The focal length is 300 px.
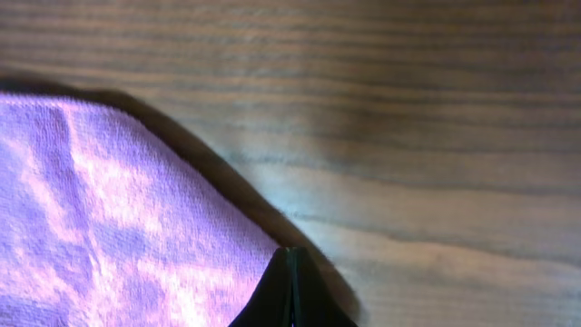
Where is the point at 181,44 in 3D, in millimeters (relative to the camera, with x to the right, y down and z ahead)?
(-46, -51, 128)

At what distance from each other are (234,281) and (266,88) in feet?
0.294

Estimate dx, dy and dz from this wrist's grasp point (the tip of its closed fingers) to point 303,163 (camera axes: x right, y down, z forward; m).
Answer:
(0.007, -0.034, 0.038)

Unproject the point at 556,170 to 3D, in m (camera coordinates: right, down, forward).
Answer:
(0.110, 0.003, 0.119)

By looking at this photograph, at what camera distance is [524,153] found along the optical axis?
0.391ft

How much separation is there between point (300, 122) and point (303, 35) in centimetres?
3.5

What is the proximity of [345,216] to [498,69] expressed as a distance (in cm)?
8.6

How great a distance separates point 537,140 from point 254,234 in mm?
125

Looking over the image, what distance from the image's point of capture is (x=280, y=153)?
0.438ft

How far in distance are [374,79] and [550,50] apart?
6.5 centimetres

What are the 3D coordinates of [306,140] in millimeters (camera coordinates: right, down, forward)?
(8, -10, 130)

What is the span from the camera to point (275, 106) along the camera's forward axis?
0.128m

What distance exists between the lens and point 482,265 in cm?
13.3

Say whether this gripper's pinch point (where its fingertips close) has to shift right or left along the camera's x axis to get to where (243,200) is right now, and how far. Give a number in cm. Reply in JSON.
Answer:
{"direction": "left", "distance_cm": 2.1}

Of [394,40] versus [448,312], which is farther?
[448,312]

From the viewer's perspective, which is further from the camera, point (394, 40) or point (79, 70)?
point (79, 70)

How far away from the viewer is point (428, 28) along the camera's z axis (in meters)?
0.113

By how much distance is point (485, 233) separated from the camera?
12.9 cm

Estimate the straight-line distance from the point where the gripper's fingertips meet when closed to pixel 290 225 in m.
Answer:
0.047

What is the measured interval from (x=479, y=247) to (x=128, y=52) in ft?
0.593

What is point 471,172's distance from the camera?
0.407 feet

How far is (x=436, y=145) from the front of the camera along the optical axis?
0.405 ft

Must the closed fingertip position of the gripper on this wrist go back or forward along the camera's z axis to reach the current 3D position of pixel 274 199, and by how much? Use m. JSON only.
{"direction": "forward", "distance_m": 0.044}

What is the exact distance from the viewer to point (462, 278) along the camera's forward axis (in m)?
0.136
